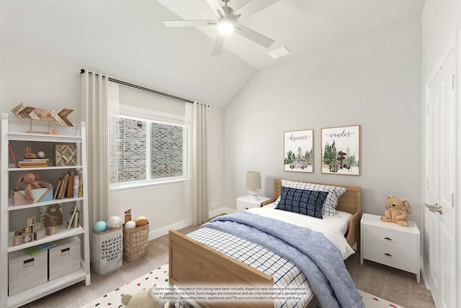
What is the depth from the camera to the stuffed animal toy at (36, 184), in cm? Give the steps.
Opposite edges: (17, 180), (35, 200)
Physical span across the view: about 24.7 cm
Apparent span = sqrt((35 - 17)^2 + (200 - 180)^2) = 27 px
Focal length: about 200 px
Distance = focal length * physical span / apparent span = 200 * 24.7 / 27 = 183.0 cm
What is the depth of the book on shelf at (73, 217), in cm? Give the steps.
Opposite edges: (76, 205), (68, 229)
Physical span across the view: about 25.8 cm
Apparent span = sqrt((76 - 68)^2 + (229 - 205)^2) = 25 px
Distance = focal length * physical span / apparent span = 200 * 25.8 / 25 = 206.4 cm
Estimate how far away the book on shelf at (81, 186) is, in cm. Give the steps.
Opposite edges: (81, 171), (80, 197)
Physical span across the view: about 27.2 cm
Apparent span = sqrt((81 - 80)^2 + (197 - 171)^2) = 26 px
Distance = focal length * physical span / apparent span = 200 * 27.2 / 26 = 209.2 cm
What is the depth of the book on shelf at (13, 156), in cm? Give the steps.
Opposite edges: (8, 143), (17, 167)
Physical span across the view: about 22.6 cm
Apparent span = sqrt((17 - 8)^2 + (167 - 143)^2) = 26 px
Distance = focal length * physical span / apparent span = 200 * 22.6 / 26 = 173.8 cm
